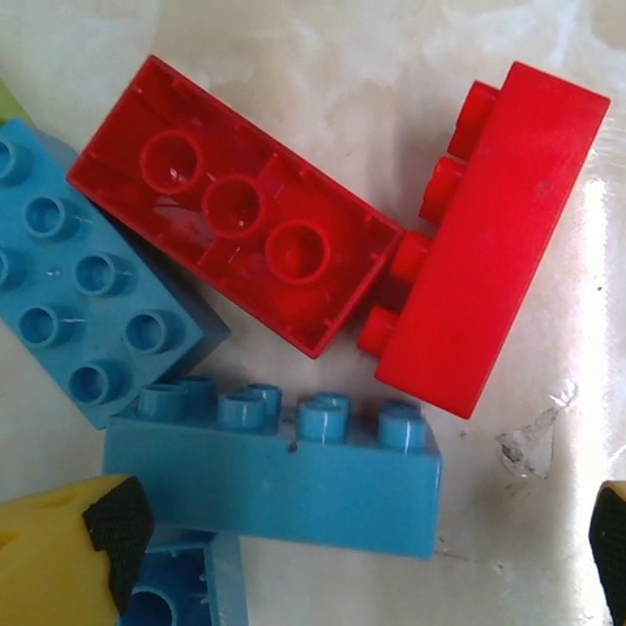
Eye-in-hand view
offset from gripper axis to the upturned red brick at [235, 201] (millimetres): 28 left, then 46 up
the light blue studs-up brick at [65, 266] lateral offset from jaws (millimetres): 64 left
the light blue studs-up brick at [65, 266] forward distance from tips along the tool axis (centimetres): 3.2
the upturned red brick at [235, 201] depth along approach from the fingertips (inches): 1.5
